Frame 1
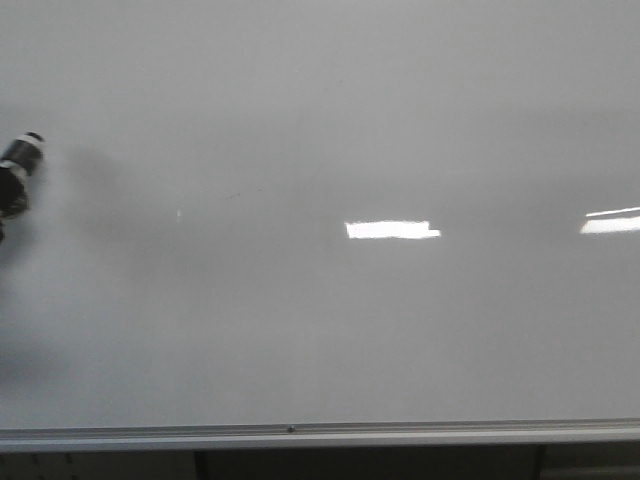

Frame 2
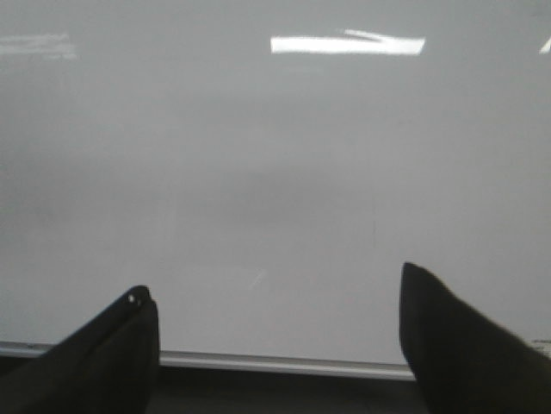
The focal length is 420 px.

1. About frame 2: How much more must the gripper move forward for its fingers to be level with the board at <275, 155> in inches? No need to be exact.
Depth-wise, along the approach, the board at <275, 155> lies in front of the fingers by 11 inches.
